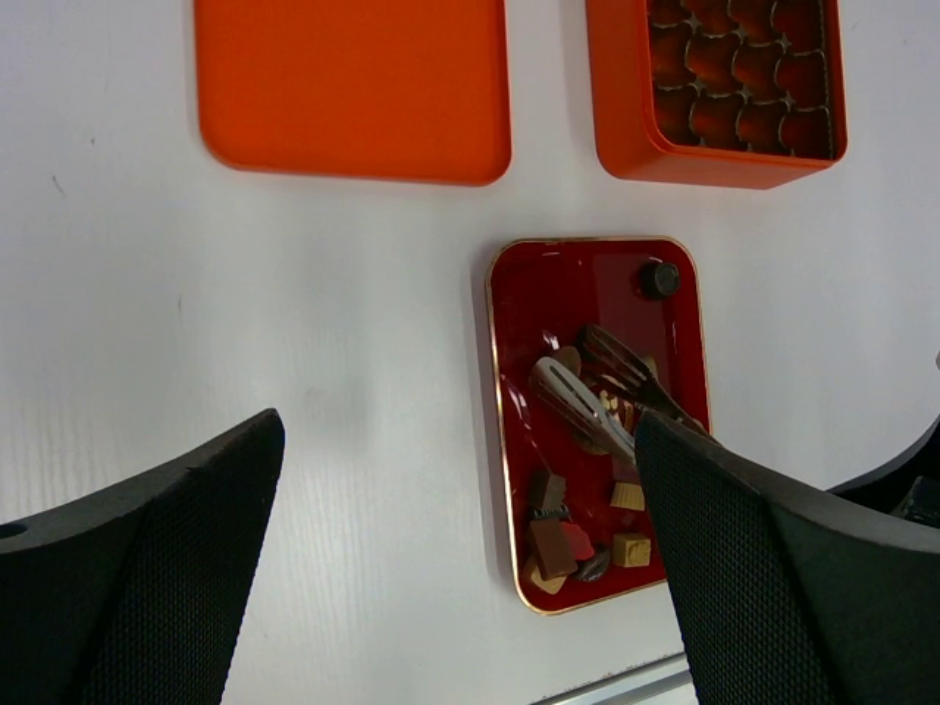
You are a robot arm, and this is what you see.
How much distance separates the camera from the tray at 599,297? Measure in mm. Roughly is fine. ~403 millimetres
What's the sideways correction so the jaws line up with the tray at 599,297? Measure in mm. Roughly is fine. right: 95 millimetres
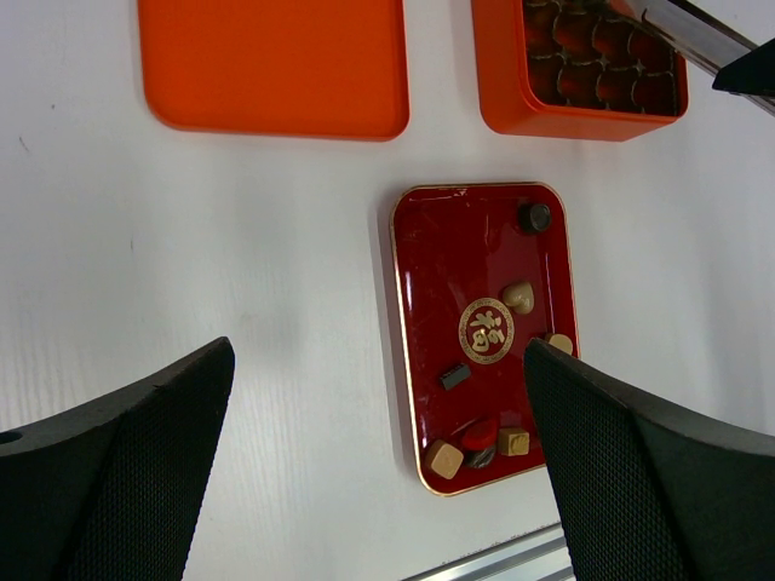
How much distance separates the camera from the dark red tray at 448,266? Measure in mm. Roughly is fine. ~385 millimetres
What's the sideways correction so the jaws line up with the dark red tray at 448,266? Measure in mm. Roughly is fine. right: 53 millimetres
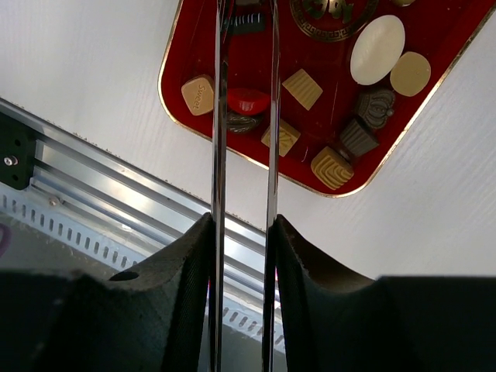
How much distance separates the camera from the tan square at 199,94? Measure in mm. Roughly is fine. ~220 millimetres
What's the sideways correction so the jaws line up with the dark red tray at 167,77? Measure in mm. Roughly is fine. left: 56 millimetres
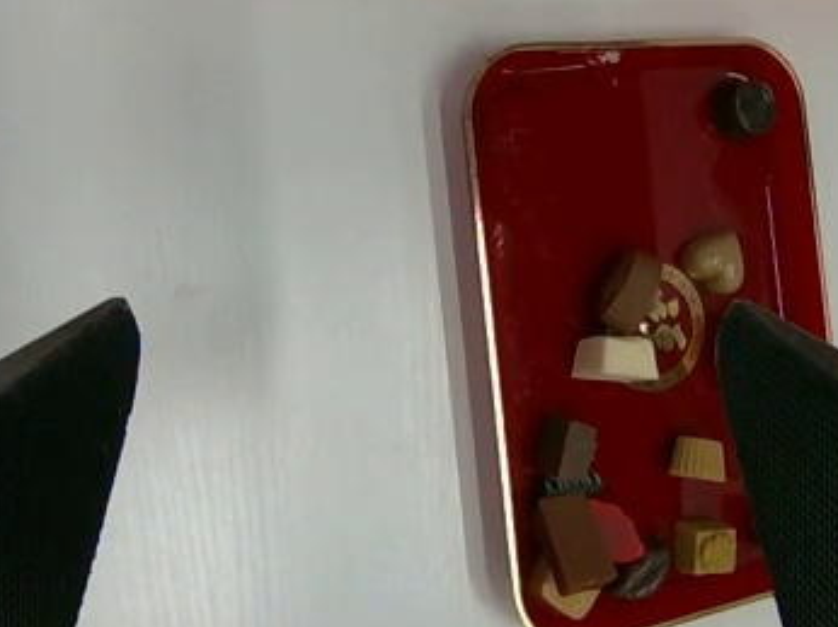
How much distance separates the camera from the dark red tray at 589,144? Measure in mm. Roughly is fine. ~402 millimetres
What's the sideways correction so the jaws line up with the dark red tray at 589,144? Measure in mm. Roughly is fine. right: 65 millimetres
